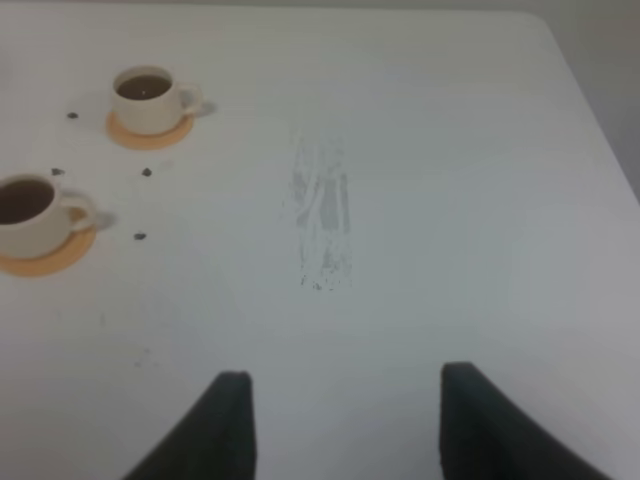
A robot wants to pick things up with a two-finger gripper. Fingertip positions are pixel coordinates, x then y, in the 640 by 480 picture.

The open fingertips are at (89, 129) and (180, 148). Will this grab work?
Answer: No

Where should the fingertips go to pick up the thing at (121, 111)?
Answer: [[106, 103], [196, 116]]

